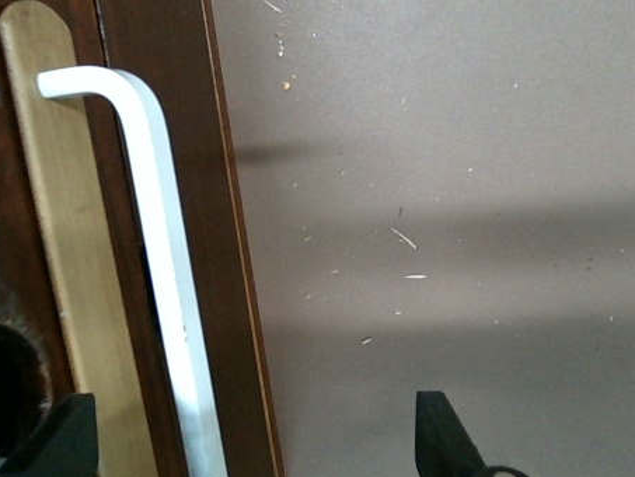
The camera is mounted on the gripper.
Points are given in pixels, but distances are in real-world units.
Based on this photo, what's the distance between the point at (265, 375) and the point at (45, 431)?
0.204 meters
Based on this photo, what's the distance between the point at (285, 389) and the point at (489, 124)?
0.192 meters
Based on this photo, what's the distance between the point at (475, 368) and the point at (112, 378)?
0.204 meters
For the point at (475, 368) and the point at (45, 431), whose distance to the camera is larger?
the point at (475, 368)
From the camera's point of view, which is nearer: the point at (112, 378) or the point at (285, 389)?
the point at (112, 378)
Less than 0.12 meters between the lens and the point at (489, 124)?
no
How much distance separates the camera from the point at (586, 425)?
0.303 meters
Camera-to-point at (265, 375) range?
0.328 meters
